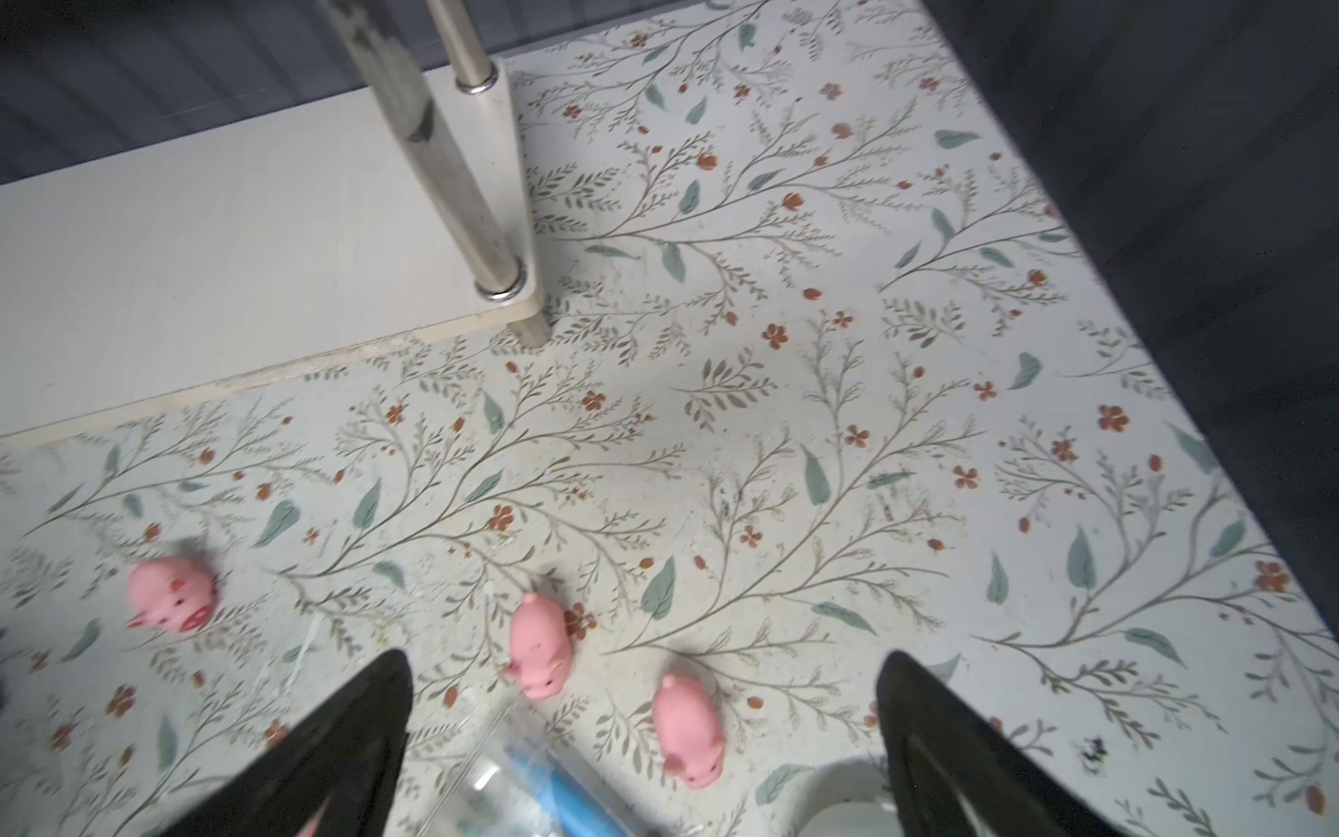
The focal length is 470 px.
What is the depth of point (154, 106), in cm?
43.6
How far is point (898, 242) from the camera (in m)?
0.33
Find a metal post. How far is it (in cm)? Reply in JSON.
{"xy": [476, 74], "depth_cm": 31.6}
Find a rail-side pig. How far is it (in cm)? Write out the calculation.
Position in the image: (685, 719)
Edge pixels: (658, 737), (720, 723)
Apparent span = sqrt((720 - 658)^2 + (737 - 723)^2) = 64 px
Real span ≈ 3.1 cm
Distance = focal length * real span / apparent span = 470 * 3.1 / 64 = 22.8 cm
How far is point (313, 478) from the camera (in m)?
0.31
